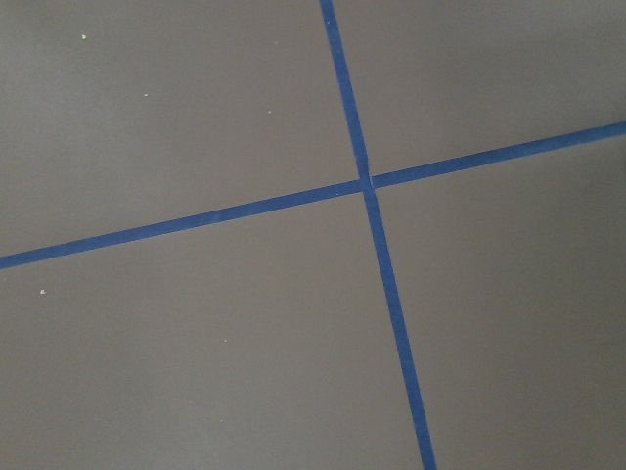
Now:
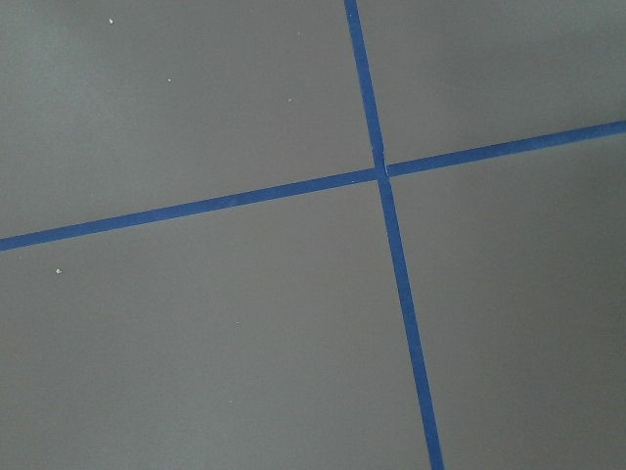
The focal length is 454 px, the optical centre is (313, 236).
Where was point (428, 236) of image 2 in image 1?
[416, 248]
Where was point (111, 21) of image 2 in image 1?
[83, 36]
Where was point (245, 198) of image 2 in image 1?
[228, 214]
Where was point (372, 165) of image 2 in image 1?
[356, 177]
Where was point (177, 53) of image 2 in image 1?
[154, 66]
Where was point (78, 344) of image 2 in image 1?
[66, 366]
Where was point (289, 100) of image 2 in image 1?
[269, 112]
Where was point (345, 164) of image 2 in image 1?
[329, 177]
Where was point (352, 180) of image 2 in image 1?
[337, 193]
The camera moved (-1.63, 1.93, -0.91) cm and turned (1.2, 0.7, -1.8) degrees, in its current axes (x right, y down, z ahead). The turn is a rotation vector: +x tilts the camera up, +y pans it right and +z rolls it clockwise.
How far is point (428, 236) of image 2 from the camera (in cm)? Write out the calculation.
Same point in image 1: (416, 248)
Lens distortion: small
Without the rotation = (416, 248) rotated by (-1.2, -0.7, 1.8) degrees = (410, 261)
Shift in y = 261 - 236 = 25 px
Pixels from centre = 261 - 236 = 25 px
Depth = (focal length · move down - pixels from centre · move ahead) / shift = (454 · 1.93 - 25 · (-0.91)) / 25 = (876.22 - (-22.75)) / 25 = 898.97 / 25 = 36.0 cm
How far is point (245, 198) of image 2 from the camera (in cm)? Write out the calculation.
Same point in image 1: (228, 214)
Lens distortion: small
Without the rotation = (228, 214) rotated by (-1.2, -0.7, 1.8) degrees = (223, 221)
Shift in y = 221 - 198 = 23 px
Pixels from centre = 221 - 236 = -15 px
Depth = (focal length · move down - pixels from centre · move ahead) / shift = (454 · 1.93 - (-15) · (-0.91)) / 23 = (876.22 - 13.65) / 23 = 862.57 / 23 = 37.5 cm
